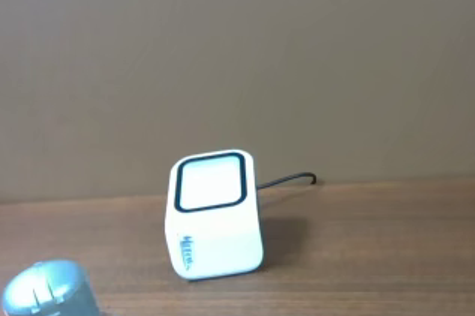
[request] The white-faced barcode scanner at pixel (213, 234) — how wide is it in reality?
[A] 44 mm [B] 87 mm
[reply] [B]
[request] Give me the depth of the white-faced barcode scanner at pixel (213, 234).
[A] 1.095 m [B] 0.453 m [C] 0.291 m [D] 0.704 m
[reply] [B]
